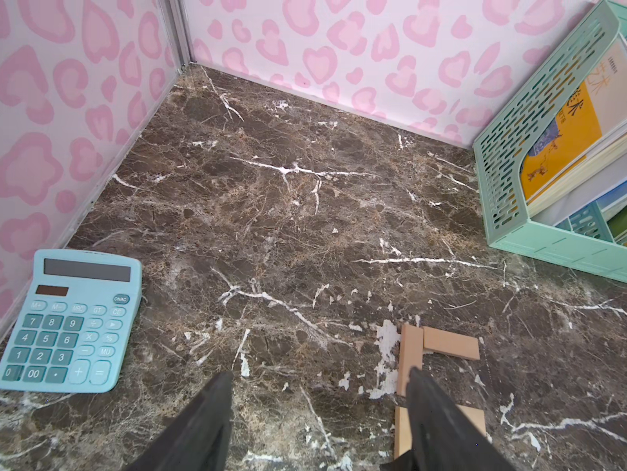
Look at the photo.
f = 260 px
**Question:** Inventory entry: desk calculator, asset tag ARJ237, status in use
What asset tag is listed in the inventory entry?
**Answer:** ARJ237

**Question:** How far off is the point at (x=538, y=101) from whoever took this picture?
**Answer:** 44 centimetres

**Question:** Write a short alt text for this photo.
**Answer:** A dark marbled surface against heart-patterned walls, with a calculator, some wooden blocks and a mint green file holder on it.

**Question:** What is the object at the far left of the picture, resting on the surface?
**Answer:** It is a light blue calculator.

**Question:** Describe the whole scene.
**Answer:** A brown marbled surface with white veins sits in a corner between walls covered in pink hearts. A light blue calculator is on the left, a mint green holder full of books or papers is at the upper right, and a few tan blocks lie at the lower right. Two dark gripper fingers reach in from the bottom edge.

